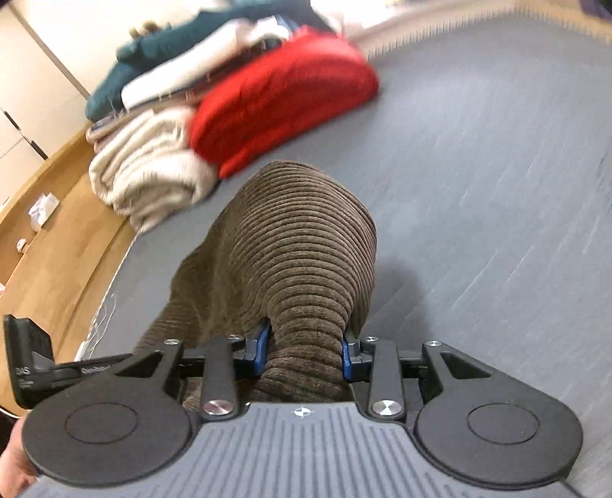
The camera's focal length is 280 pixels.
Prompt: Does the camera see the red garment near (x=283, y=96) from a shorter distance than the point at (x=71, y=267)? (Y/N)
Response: Y

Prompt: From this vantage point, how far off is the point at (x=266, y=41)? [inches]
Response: 25.1 in

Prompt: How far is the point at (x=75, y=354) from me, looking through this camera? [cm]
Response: 97.2 cm

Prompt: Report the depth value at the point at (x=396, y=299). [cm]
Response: 32.0 cm

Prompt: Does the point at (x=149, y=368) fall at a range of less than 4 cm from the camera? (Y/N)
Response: N

